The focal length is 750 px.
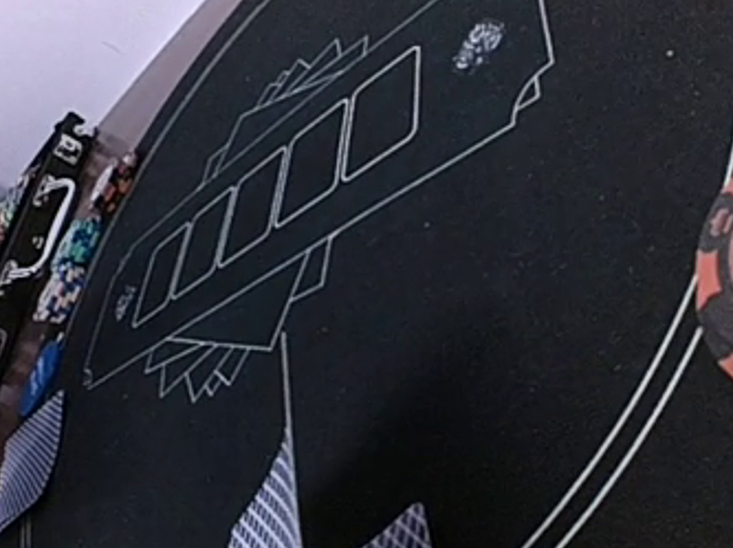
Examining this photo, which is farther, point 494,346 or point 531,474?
point 494,346

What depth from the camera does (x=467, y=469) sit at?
0.142 m

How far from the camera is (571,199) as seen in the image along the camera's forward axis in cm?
15.7

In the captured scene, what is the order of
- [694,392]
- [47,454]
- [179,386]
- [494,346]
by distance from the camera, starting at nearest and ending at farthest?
[694,392], [494,346], [179,386], [47,454]

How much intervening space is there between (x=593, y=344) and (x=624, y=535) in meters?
0.038

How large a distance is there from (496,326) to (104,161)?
0.499m

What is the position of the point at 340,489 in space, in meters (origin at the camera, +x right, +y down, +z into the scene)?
(-0.006, 0.050, 0.168)

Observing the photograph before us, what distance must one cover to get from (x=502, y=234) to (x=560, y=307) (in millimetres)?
29

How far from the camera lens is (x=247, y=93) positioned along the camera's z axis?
361mm

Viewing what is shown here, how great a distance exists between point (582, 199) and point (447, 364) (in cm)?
4.6

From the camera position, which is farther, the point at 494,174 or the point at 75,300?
the point at 75,300

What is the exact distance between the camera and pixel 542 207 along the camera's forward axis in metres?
0.163

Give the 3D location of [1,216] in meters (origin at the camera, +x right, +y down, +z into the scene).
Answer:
(-0.352, -0.058, 0.663)

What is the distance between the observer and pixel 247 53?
397mm

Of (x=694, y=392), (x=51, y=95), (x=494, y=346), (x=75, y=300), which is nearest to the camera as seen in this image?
(x=694, y=392)

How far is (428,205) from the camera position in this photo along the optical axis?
7.74 inches

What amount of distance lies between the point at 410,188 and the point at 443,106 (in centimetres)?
2.8

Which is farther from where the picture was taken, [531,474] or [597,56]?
[597,56]

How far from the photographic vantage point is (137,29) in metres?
0.636

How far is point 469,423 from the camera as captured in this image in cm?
14.8

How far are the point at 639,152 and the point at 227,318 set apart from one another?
0.512ft

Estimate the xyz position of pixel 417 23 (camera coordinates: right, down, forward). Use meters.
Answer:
(0.019, -0.089, 0.254)

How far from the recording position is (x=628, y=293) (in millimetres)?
133
